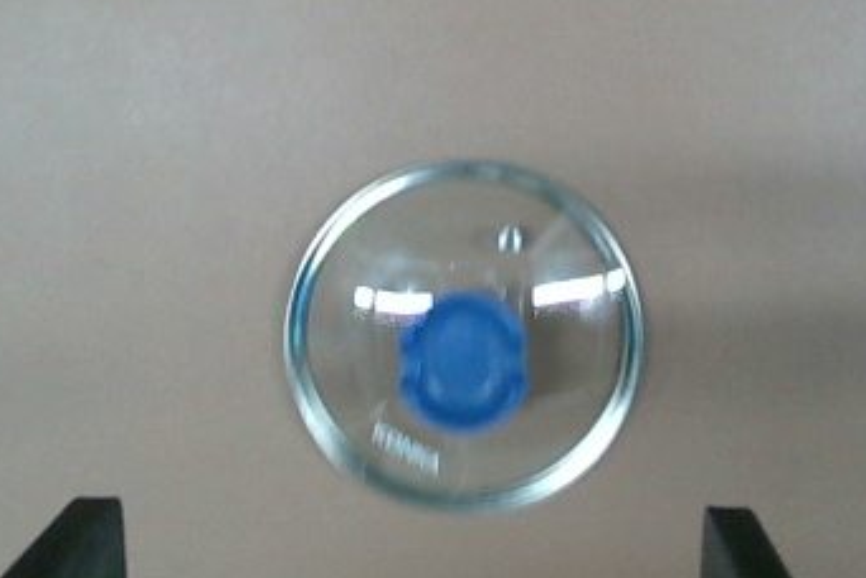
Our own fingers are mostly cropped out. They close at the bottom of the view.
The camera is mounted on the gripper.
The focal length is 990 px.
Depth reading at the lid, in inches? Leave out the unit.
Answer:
16.9
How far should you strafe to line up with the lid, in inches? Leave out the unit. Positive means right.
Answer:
+0.2
